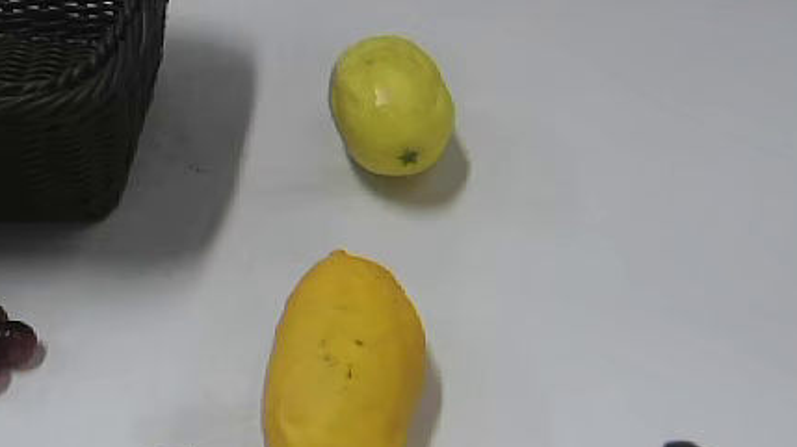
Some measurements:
the lemon width estimate (centimetres):
5.6
far object the orange-yellow mango vs the lemon:
lemon
